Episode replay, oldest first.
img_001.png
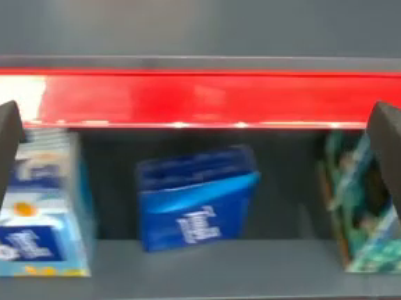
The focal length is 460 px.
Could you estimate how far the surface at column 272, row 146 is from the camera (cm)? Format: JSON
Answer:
{"estimate_cm": 80.7}
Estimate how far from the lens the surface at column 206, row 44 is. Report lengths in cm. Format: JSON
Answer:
{"estimate_cm": 31.3}
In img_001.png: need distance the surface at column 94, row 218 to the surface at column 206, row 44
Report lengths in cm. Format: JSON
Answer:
{"estimate_cm": 43.0}
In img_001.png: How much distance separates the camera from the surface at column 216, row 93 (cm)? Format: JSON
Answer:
{"estimate_cm": 30.4}
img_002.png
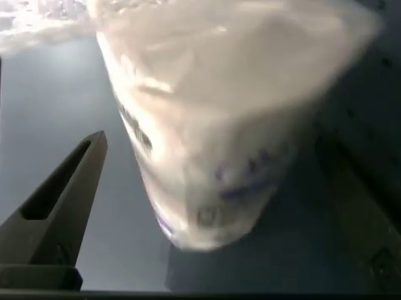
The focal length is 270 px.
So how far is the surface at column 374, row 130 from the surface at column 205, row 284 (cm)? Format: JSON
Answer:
{"estimate_cm": 17.0}
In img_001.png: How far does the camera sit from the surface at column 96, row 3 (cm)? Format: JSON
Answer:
{"estimate_cm": 33.9}
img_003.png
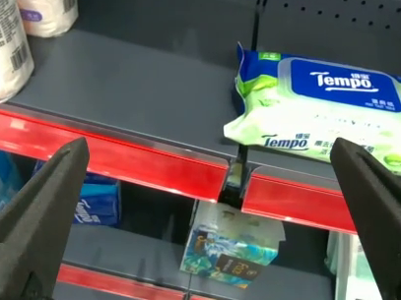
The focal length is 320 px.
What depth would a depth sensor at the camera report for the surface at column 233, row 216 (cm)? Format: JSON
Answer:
{"estimate_cm": 49.9}
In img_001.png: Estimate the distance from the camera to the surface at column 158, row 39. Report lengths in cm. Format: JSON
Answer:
{"estimate_cm": 31.5}
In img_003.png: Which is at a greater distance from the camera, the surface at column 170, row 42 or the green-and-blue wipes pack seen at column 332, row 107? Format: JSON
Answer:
{"estimate": "surface at column 170, row 42"}
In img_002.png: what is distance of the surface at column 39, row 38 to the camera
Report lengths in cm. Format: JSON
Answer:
{"estimate_cm": 34.0}
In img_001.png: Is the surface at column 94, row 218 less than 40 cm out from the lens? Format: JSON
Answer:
{"estimate": false}
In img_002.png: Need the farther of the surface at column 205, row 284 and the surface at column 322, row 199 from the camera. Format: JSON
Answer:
{"estimate": "surface at column 322, row 199"}
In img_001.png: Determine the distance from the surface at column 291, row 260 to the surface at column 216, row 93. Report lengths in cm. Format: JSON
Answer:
{"estimate_cm": 44.7}
